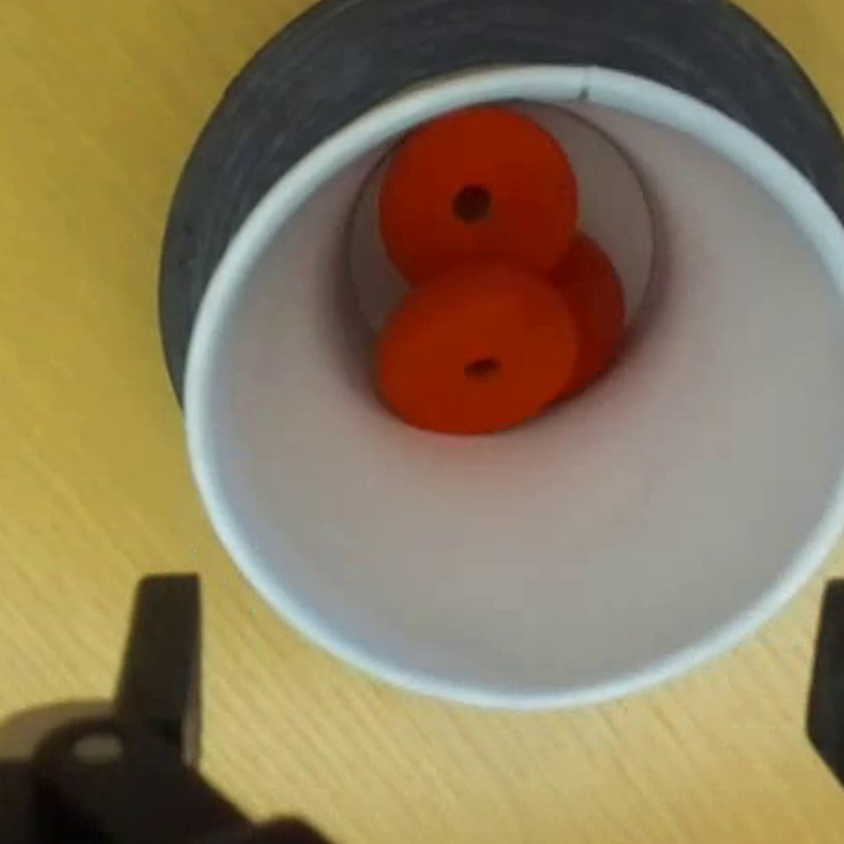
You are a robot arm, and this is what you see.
camera range to the white cup (mm):
216
breadth of the orange disc at (x=483, y=330) (mm):
35
the white cup width estimate (mm):
87
viewer distance to the orange disc at (x=483, y=330) (mm):
241
